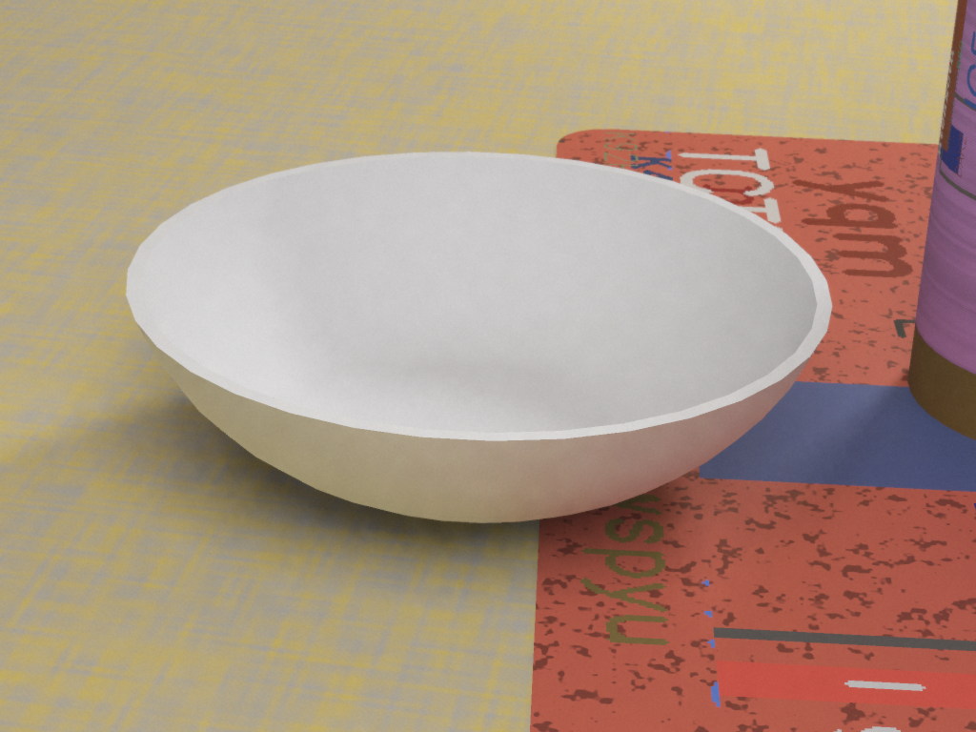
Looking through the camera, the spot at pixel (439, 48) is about 69 cm away.
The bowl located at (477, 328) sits 49 cm from the camera.
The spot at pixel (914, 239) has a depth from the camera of 56 cm.
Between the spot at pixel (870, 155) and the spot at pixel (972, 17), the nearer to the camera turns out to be the spot at pixel (972, 17).
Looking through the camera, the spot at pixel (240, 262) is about 47 cm away.
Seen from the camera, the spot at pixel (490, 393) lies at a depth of 46 cm.
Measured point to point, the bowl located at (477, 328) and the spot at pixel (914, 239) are 14 cm apart.
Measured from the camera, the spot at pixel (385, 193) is 49 cm away.
